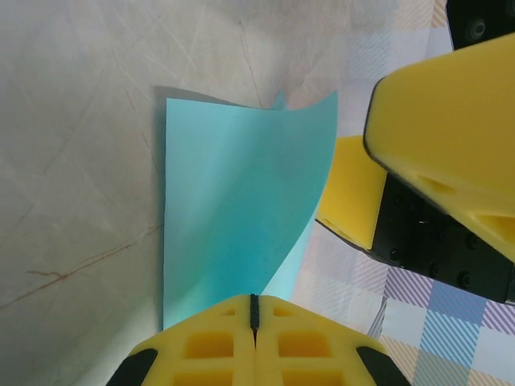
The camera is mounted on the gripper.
Determine the lateral and vertical displacement of the end effector required to align it with the paper located at (247, 169) in the gripper's own frame. left by 0.003m and up by 0.029m
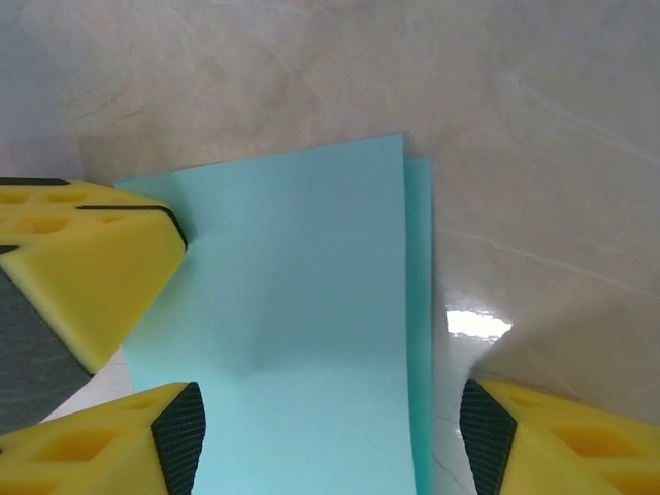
Determine the lateral and vertical displacement of the end effector required to align it with the paper located at (281, 311) in the gripper's own frame. left by 0.014m and up by 0.008m
